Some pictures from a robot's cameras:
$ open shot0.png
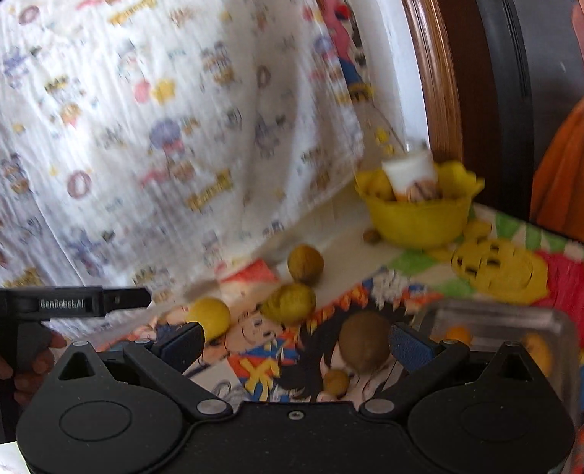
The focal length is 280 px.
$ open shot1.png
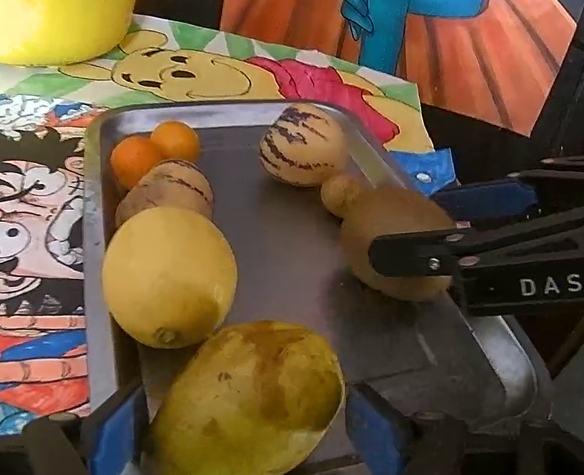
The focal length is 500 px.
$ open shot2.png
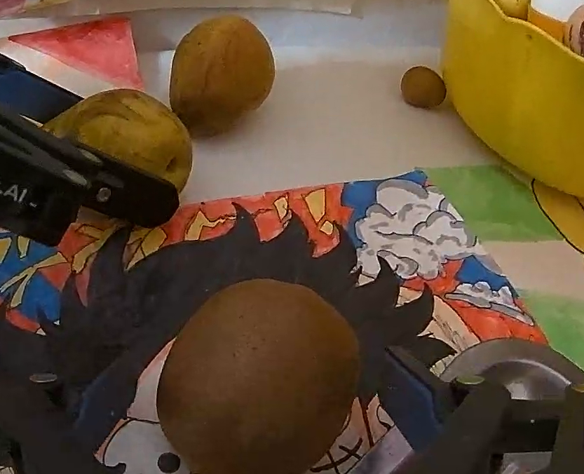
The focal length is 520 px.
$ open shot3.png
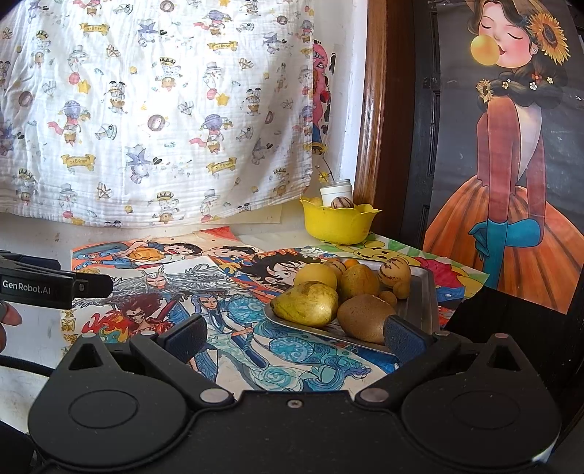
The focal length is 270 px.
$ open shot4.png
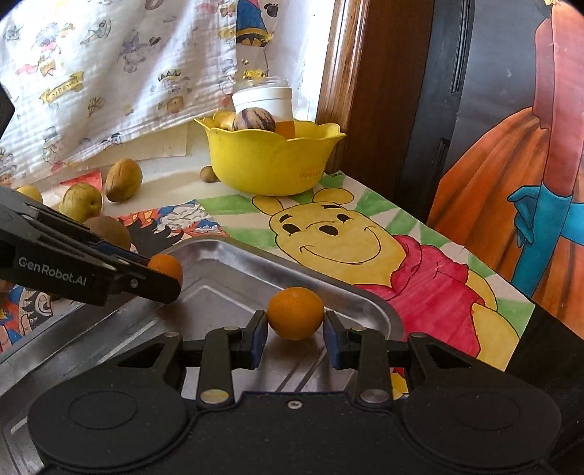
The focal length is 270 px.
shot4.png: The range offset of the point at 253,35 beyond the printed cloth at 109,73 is 10.0 cm.
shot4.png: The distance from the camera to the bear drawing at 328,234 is 31.8 cm.
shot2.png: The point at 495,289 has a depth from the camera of 22.6 cm.
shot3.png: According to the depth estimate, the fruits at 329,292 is 28.6 cm from the camera.
